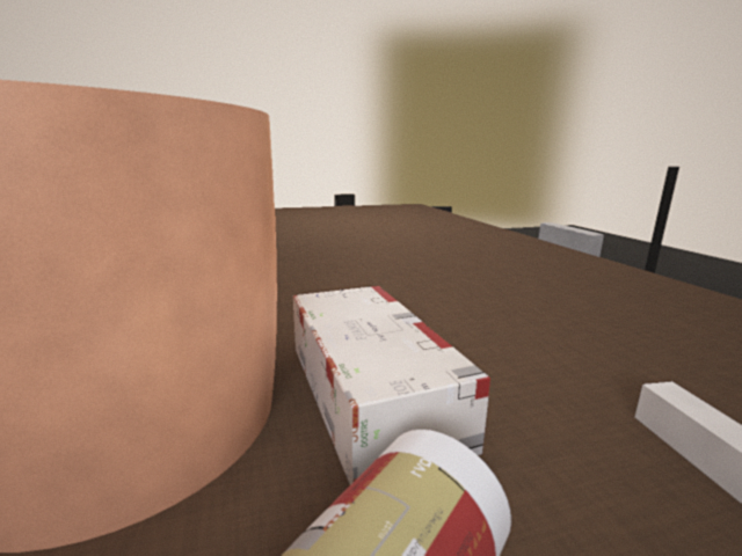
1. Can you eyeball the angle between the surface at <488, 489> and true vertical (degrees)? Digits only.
43
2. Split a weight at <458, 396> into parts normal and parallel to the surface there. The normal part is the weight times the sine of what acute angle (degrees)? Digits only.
0
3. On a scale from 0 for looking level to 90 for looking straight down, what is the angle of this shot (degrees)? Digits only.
18
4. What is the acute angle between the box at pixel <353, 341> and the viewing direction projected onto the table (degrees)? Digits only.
21
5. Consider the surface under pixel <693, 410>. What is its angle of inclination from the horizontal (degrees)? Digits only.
1
